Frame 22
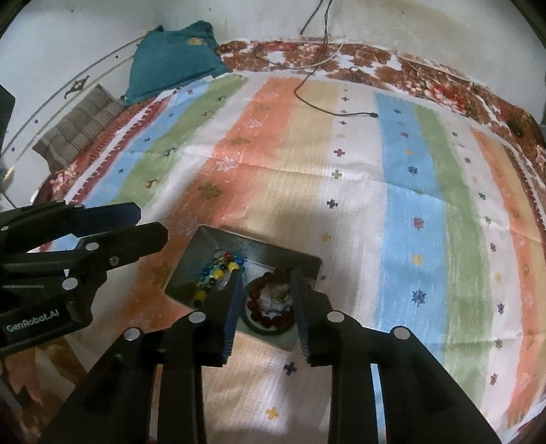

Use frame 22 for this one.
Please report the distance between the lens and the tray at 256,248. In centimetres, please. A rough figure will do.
23 centimeters.
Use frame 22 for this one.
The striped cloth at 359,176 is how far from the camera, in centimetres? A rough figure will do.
33 centimeters.
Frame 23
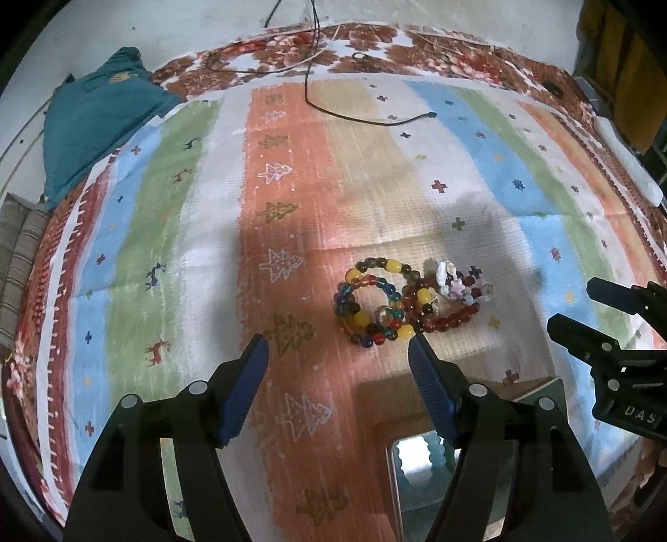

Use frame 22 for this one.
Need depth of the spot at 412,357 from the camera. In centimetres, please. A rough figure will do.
5 centimeters.
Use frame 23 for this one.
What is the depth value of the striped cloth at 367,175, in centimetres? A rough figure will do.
29 centimeters.
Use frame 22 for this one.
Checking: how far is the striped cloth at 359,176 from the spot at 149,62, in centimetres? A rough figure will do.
92 centimeters.
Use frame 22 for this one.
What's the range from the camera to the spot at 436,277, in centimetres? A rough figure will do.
23 centimeters.
